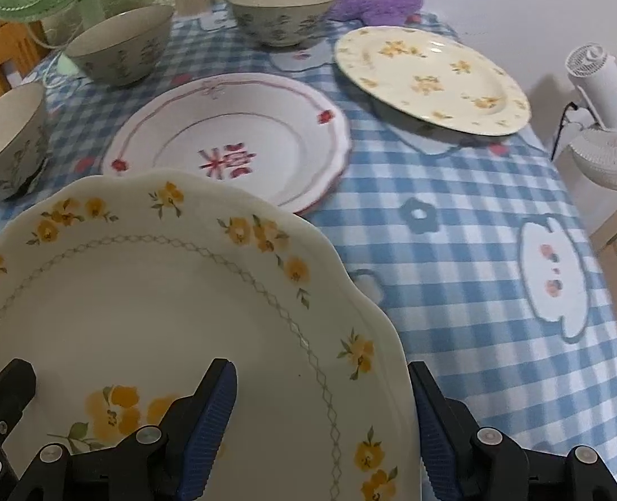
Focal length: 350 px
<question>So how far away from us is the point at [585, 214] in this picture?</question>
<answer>0.973 metres</answer>
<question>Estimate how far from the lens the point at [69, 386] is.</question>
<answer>0.116 metres</answer>
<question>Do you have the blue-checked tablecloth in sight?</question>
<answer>yes</answer>
